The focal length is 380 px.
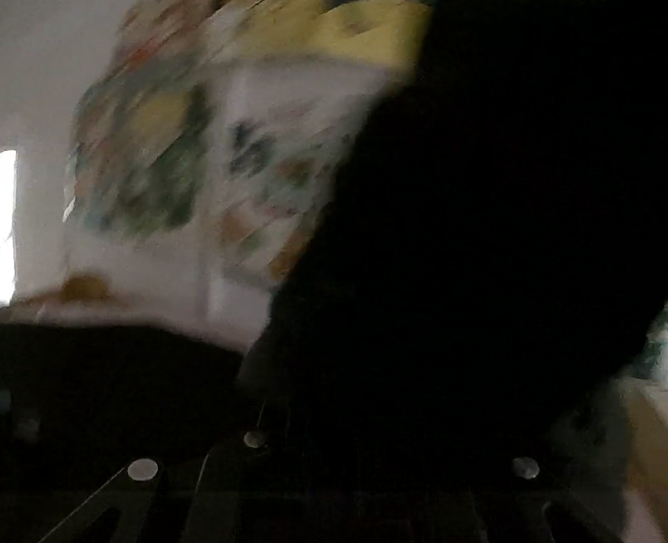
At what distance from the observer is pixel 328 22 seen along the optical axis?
48.3 cm

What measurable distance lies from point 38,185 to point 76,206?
249 mm

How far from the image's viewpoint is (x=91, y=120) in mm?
702

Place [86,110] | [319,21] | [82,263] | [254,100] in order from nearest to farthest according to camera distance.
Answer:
[319,21], [254,100], [86,110], [82,263]

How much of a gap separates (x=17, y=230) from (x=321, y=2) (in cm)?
123.4

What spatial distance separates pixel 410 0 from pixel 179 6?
17.50 inches

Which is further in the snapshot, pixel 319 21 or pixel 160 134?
pixel 160 134

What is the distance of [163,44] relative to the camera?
23.00 inches

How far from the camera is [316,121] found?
0.55 metres

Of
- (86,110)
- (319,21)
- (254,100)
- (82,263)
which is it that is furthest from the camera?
(82,263)

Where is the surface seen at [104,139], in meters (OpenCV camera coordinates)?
(-0.530, -0.300, 0.703)

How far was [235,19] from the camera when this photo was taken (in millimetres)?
524

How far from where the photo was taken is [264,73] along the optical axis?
55.2 cm

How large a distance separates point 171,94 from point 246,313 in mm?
444

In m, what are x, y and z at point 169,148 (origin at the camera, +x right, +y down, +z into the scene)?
(-0.320, -0.237, 0.649)

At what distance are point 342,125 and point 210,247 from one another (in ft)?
1.07

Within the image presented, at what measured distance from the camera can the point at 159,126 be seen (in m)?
0.65

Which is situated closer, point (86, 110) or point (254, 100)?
point (254, 100)

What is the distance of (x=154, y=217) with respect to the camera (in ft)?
2.30

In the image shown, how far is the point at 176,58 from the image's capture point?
0.59 meters

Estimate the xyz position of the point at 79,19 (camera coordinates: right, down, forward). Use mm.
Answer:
(-665, -650, 632)

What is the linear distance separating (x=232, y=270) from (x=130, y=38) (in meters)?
0.56

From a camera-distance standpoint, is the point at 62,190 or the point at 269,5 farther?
the point at 62,190
